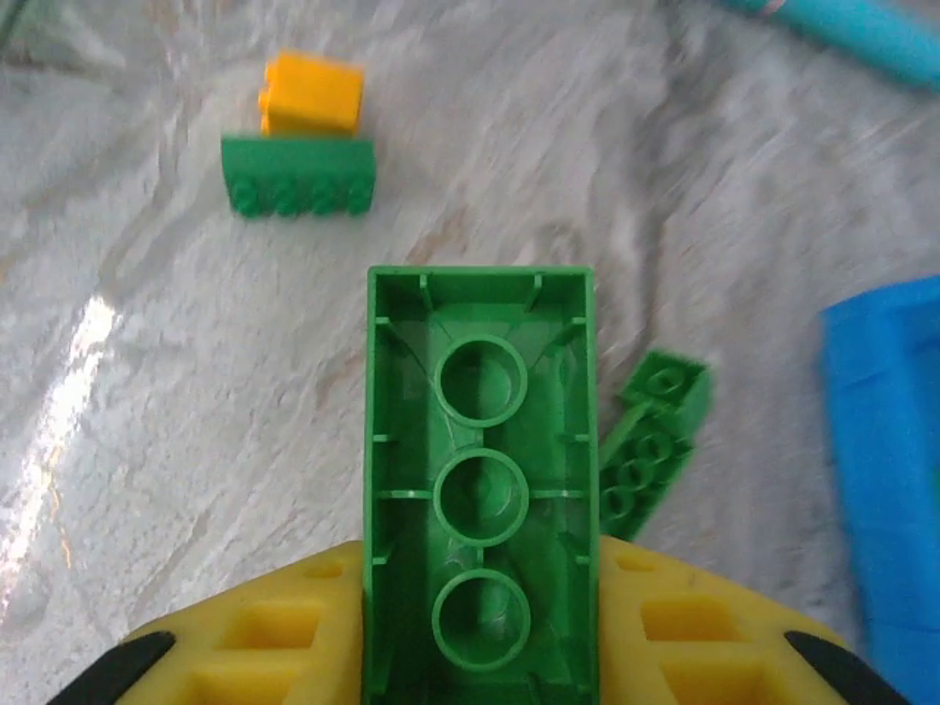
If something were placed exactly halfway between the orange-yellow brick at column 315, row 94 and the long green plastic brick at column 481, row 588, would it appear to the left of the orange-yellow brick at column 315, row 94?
no
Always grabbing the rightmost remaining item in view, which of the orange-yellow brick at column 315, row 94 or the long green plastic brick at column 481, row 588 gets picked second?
the orange-yellow brick
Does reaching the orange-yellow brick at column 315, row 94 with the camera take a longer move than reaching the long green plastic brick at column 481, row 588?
yes
